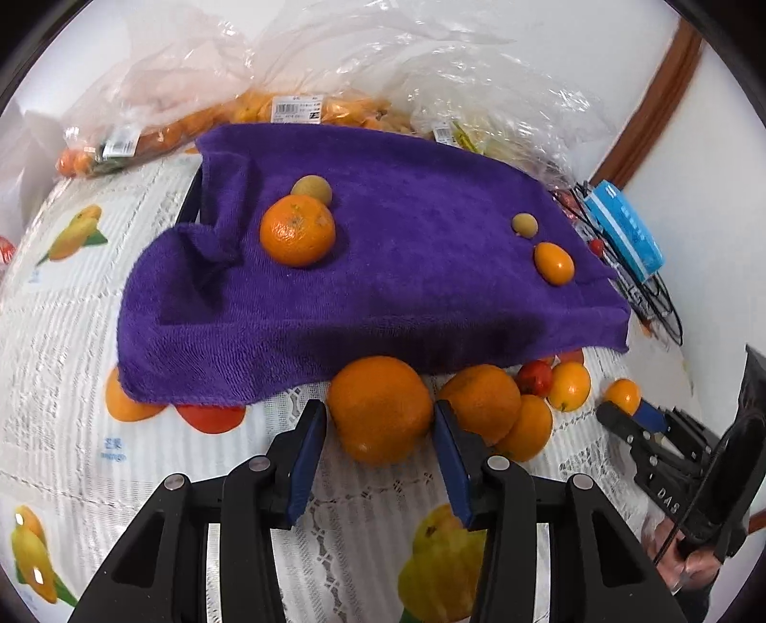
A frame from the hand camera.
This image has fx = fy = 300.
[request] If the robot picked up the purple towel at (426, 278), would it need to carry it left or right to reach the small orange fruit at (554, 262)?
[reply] right
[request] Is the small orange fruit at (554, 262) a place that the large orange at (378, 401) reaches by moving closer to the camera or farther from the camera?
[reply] farther
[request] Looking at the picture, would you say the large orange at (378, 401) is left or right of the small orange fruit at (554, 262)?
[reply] left
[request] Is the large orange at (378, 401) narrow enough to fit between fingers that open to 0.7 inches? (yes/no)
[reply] No
